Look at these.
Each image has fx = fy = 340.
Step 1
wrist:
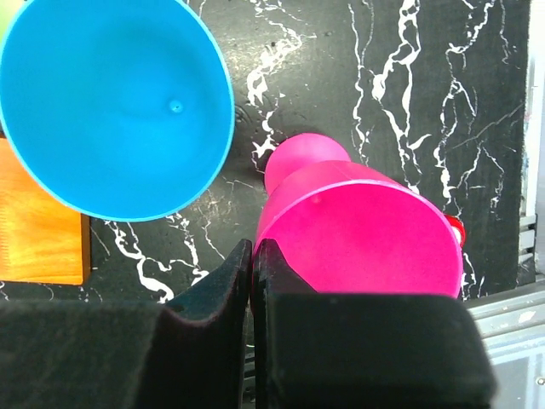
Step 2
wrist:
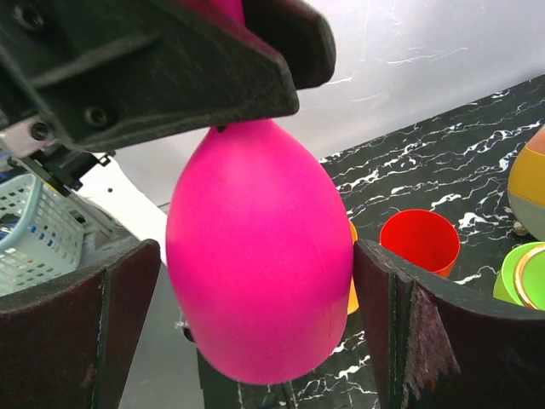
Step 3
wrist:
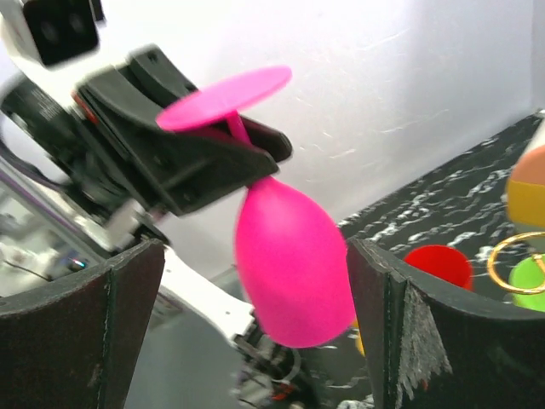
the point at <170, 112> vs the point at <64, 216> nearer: the point at <170, 112>
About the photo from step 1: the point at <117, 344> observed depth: 0.032 m
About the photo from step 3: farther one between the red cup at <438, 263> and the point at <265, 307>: the red cup at <438, 263>
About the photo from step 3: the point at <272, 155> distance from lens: 0.192 m
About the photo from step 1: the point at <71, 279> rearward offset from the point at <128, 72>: 0.108 m
